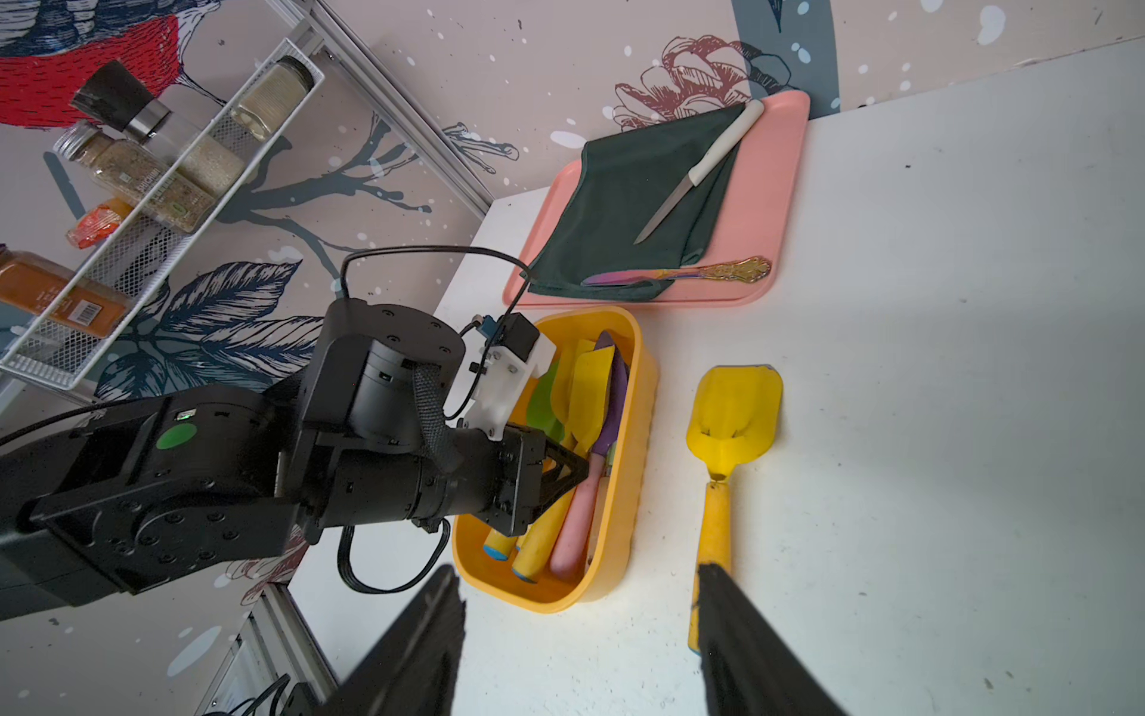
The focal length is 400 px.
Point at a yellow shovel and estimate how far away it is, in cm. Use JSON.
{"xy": [741, 391], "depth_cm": 32.3}
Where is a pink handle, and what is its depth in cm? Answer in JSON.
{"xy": [566, 560], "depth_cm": 32.7}
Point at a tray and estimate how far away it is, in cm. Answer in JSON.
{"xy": [757, 200], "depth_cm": 42.2}
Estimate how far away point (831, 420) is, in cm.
29.4
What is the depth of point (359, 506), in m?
0.21
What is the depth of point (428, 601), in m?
0.08
